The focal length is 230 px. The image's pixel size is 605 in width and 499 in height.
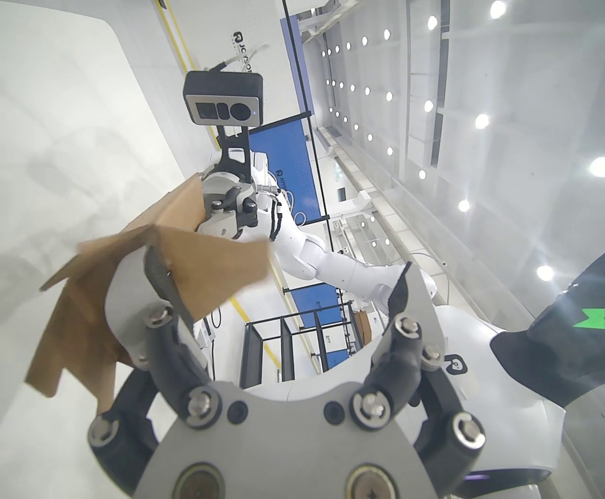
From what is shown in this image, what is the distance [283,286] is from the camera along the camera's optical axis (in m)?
4.212

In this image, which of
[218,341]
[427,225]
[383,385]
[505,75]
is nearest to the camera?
[383,385]

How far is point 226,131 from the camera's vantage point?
256mm

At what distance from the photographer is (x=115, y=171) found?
1.195 ft

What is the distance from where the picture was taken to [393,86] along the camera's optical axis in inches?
182.46

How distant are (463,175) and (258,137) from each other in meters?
3.631

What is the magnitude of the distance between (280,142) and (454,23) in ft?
11.043

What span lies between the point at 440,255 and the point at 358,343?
4.068 m

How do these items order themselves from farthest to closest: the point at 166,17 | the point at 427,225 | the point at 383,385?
the point at 427,225
the point at 166,17
the point at 383,385

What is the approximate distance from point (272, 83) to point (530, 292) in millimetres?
4814

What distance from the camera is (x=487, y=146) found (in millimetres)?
3305

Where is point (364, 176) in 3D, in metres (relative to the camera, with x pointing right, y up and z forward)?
(2.121, 2.153, 6.316)

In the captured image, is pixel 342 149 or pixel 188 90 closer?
pixel 188 90

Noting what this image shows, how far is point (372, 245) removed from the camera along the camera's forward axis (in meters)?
5.761

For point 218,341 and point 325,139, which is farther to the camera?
point 325,139

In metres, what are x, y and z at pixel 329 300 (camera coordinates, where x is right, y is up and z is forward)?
(0.751, -0.880, 4.260)

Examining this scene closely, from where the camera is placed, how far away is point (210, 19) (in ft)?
6.778

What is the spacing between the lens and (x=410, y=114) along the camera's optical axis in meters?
4.495

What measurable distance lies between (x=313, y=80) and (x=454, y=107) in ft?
13.204

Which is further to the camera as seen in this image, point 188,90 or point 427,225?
point 427,225

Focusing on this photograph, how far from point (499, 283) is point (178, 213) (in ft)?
17.048

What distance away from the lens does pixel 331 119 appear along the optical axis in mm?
6716

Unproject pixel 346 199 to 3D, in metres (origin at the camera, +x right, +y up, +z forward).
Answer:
(1.583, 1.498, 6.224)
